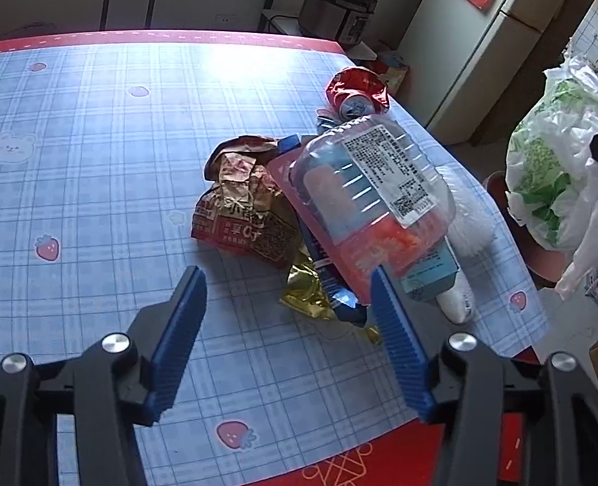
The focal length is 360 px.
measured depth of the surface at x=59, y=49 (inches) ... 16.5
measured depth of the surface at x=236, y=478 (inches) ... 9.5
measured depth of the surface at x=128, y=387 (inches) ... 2.7
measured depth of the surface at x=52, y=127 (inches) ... 13.7
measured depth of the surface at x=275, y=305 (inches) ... 13.1
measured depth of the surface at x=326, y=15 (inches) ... 44.5
